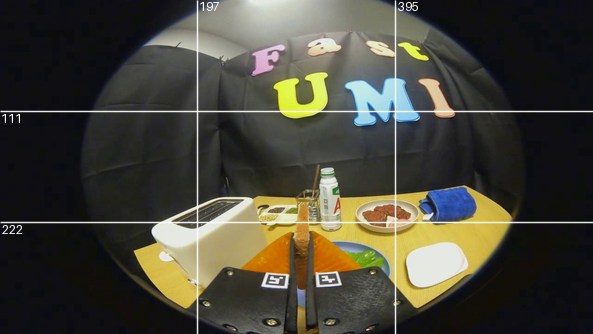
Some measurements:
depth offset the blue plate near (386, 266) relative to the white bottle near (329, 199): -20cm.
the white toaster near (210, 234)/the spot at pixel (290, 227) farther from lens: The spot at pixel (290, 227).
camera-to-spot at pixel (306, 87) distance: 69cm.
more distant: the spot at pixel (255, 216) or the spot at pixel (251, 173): The spot at pixel (251, 173).
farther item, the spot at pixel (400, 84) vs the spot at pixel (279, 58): The spot at pixel (279, 58).
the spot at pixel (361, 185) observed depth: 67cm.
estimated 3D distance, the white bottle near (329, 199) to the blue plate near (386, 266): 25cm.
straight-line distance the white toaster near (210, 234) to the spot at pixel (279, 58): 110cm.
